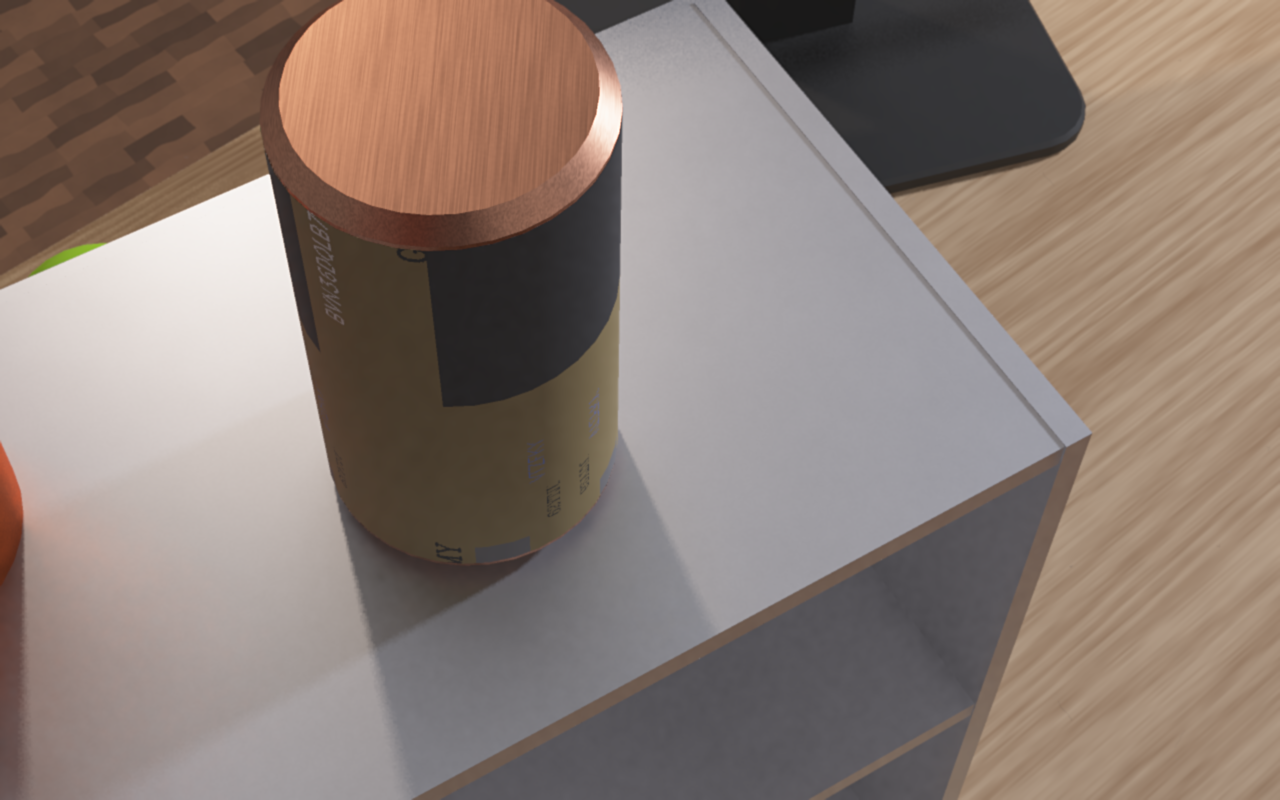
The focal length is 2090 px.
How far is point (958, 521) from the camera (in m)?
0.552
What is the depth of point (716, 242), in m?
0.513
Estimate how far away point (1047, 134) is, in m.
0.895
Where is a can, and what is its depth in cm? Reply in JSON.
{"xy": [454, 263], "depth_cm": 36.7}
